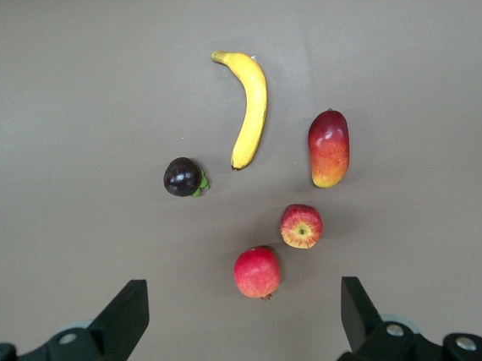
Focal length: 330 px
### What left-right and up-down translation of the end effector aligns it with the banana seen at [246, 69], leaving depth alone? (in inches)
left 0.9 and up 6.8

### Determine how far the end effector tips are from the pomegranate seen at [256, 272]. (in inches) Leave out the unit.
14.4

### find the forward offset of the banana seen at [246, 69] from the fingertips along the gripper's pointing direction
(in inches) Leave out the unit.
14.0

### L/R offset to the red apple seen at [301, 225] from the tips? (in inches)
right 2.4

### Work out how far the red apple seen at [301, 225] is from the camera's viewpoint. (in inches) Leave out the unit.
19.6

